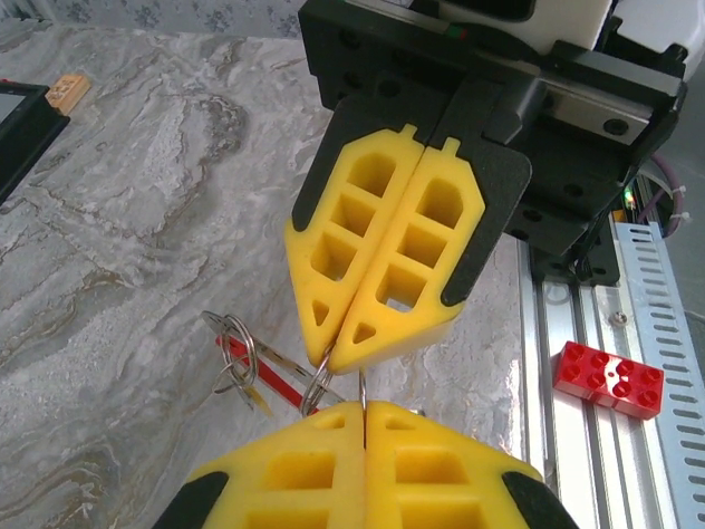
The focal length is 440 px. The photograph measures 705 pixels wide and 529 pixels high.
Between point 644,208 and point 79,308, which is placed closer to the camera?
point 79,308

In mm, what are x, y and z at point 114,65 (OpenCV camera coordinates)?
(-306, -256, 559)

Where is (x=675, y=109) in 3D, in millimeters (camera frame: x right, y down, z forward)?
(78, -37, 103)

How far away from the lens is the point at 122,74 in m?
0.548

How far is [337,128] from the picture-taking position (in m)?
0.114

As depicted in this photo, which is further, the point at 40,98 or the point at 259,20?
the point at 259,20

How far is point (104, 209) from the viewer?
0.424 meters

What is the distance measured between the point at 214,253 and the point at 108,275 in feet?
0.303

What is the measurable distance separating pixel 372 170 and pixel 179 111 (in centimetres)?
46.4

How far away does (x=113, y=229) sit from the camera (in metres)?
0.409

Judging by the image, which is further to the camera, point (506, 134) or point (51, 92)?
point (51, 92)

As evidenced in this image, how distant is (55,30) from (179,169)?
0.367 m

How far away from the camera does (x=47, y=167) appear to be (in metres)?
0.457

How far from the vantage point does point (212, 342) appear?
0.344 metres

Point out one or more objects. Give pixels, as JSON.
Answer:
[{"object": "thin wire ring", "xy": [361, 386]}, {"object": "grey keyring", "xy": [318, 384]}]

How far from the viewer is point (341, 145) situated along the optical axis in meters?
0.113

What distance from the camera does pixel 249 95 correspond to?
1.695 feet

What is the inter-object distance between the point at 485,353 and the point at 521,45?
0.261m
